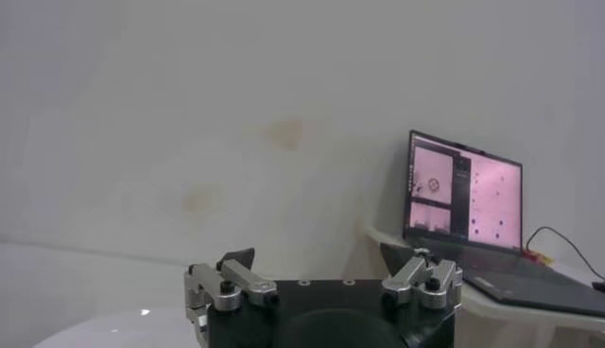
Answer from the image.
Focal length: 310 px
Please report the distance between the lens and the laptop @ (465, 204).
Maybe 744 mm.
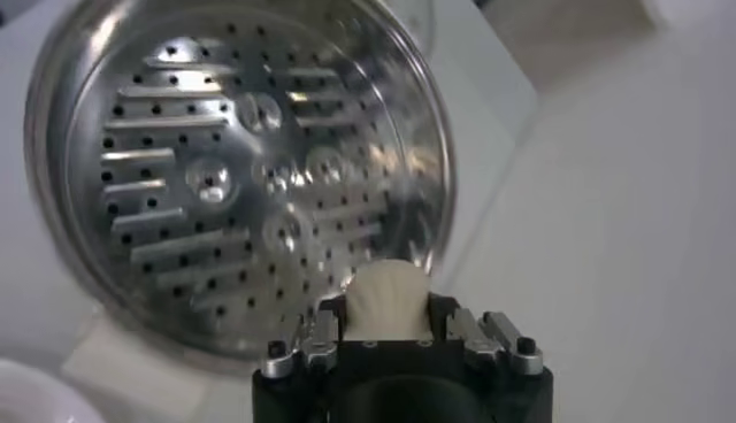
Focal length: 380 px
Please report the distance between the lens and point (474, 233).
Maybe 630 mm.
